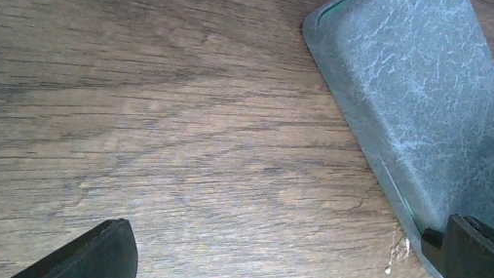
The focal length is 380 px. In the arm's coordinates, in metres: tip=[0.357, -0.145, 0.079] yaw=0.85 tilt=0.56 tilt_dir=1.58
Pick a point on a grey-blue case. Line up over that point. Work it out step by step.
Grey-blue case: at (399, 49)
Going straight down, the gripper lands at: (217, 174)
Offset right in the image ≈ 0.063 m
Offset up in the image ≈ 0.050 m
Image right, in the arm's axes = (cos(yaw), sin(yaw)) = (cos(0.85), sin(0.85)) = (0.660, 0.751)
Image up, in the arm's axes = (-sin(yaw), cos(yaw)) = (-0.751, 0.660)
Move = offset right · image right + offset up · image up = 0.063 · (0.660, 0.751) + 0.050 · (-0.751, 0.660) = (0.004, 0.080) m
Target = tip + move = (0.357, -0.145) + (0.004, 0.080) = (0.361, -0.065) m
Distance to move = √(0.004² + 0.080²) = 0.080 m
Already lined up (within 0.02 m)? 0.080 ≥ 0.02, so no
